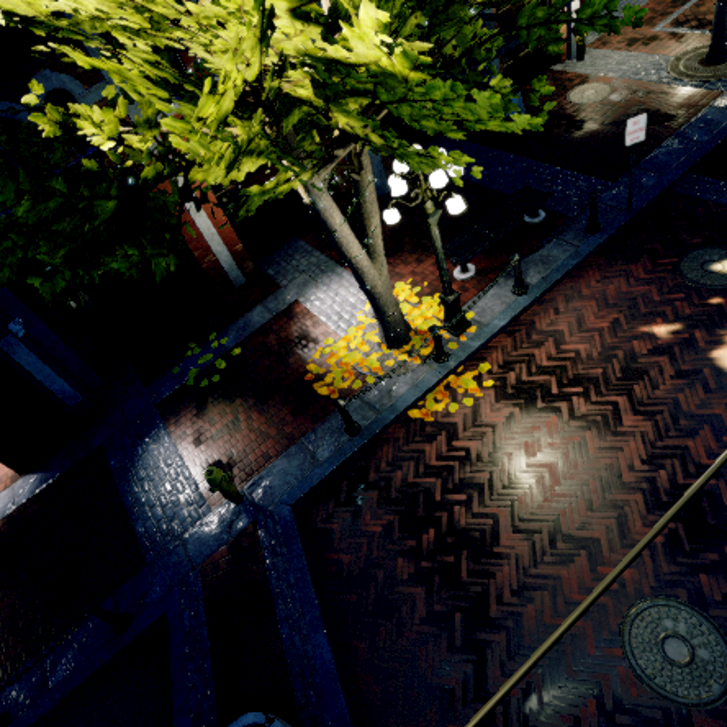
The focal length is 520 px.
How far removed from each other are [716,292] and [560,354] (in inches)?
104

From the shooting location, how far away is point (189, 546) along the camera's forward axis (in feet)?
27.6

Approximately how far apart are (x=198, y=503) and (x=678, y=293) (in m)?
8.70

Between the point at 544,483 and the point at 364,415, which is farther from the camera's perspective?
the point at 364,415

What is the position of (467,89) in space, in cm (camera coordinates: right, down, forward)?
(113, -303, 564)

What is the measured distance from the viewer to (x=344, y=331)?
10408 mm

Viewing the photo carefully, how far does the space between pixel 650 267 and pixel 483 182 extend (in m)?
4.32

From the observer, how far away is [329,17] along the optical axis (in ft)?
14.3

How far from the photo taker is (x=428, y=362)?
935 centimetres

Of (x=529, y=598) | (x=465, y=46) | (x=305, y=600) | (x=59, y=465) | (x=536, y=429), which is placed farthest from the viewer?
(x=59, y=465)

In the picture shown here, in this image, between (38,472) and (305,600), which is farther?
(38,472)

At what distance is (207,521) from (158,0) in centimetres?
741

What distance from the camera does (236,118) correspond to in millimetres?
3997

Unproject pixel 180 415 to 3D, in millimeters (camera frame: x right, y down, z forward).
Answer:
(-3654, 997, 10285)

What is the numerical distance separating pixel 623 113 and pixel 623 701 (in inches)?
464

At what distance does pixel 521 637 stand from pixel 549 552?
108 cm

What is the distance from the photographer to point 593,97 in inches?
511

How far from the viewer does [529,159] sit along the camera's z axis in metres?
12.2

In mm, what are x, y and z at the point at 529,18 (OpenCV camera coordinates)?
(1646, -3449, 5095)

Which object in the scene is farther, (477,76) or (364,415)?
(364,415)

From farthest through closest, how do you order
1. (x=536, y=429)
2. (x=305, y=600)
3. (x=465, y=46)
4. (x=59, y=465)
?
1. (x=59, y=465)
2. (x=536, y=429)
3. (x=305, y=600)
4. (x=465, y=46)

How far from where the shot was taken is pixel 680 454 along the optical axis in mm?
7415

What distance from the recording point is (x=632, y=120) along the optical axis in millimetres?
8744
